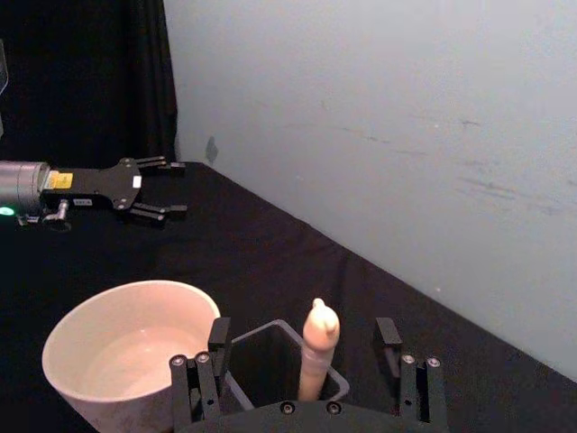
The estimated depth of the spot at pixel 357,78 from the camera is 18.7 in.
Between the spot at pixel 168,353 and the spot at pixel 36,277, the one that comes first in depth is the spot at pixel 168,353.
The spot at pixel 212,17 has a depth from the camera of 28.8 in.
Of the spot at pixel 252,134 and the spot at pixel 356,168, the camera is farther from the spot at pixel 252,134.
